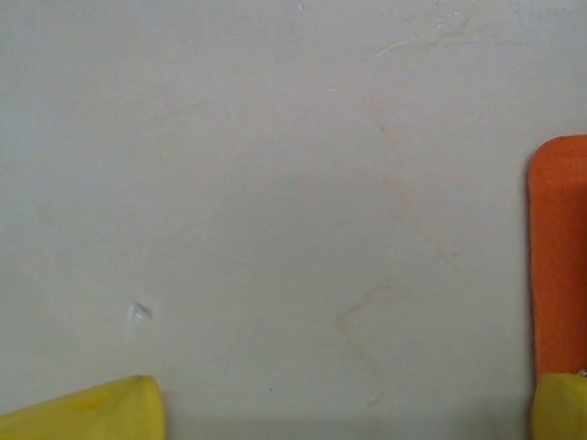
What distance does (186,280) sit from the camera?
0.332 ft

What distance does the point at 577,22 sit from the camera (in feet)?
0.328

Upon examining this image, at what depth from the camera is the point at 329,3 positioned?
10.1cm

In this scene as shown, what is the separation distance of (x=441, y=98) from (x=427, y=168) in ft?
0.049

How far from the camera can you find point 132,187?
0.102 m

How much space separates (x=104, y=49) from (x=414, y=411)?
0.095 m

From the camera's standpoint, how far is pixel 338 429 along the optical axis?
100mm

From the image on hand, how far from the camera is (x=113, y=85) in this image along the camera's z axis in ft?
0.334

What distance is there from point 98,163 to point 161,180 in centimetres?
1.3

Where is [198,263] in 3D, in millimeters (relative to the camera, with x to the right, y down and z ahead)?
(-18, 9, 101)

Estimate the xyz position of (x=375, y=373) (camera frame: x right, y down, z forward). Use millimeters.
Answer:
(16, 31, 100)

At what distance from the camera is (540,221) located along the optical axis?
3.81 inches

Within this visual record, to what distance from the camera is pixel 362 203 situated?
101 millimetres

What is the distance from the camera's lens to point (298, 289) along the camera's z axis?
0.101m

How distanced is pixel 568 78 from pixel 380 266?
0.182ft

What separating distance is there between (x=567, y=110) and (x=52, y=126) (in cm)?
10.4

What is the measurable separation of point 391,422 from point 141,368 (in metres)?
0.050

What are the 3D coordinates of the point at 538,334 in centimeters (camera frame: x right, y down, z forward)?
(4.9, 2.3, 9.7)
